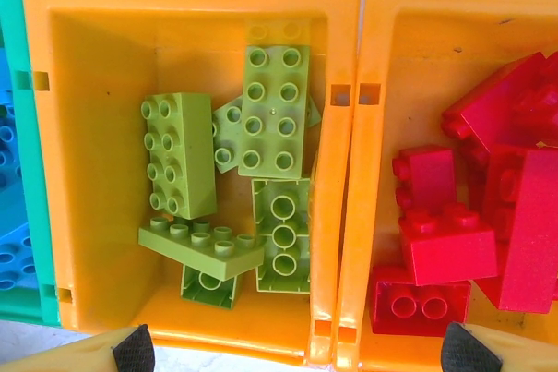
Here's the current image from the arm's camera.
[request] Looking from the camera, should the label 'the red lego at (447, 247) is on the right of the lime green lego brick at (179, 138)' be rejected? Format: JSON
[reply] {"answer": "no"}
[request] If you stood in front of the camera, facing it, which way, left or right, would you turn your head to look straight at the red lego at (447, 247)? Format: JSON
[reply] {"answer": "left"}
